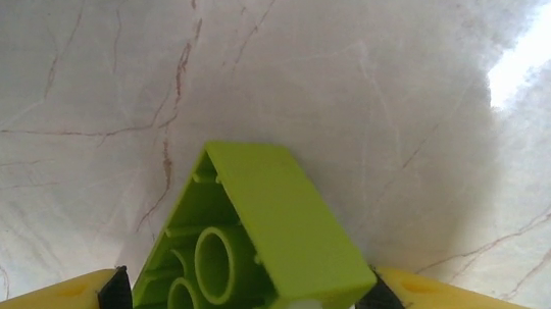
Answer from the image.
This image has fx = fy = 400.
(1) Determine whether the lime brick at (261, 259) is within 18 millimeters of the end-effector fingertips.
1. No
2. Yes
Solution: 1
